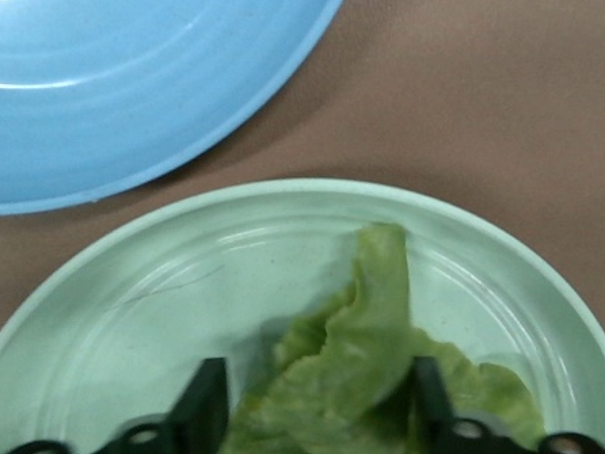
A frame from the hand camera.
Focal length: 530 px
What lateral offset do the fingertips have to make up to be aligned with the lettuce located at x=352, y=389?
Right: 1.0 cm
How much must you move, and which ways, to put your fingers on the mint green plate located at x=134, y=321?
Left: 5.7 cm, up: 1.8 cm, forward: 0.0 cm
